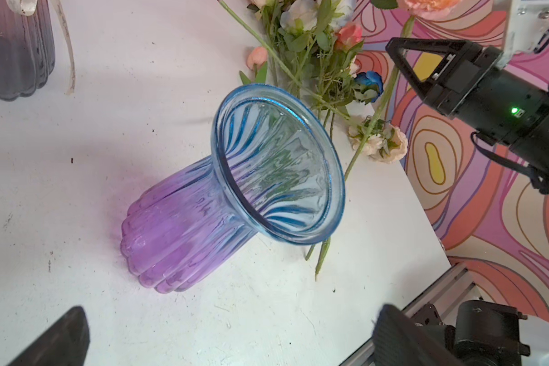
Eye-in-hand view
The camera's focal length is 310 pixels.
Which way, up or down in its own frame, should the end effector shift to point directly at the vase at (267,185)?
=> Go down.
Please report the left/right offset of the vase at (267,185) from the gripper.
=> Probably 2.8 cm to the right.
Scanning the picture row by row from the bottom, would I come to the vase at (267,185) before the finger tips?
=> No.
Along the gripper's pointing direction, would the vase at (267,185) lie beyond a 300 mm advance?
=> no
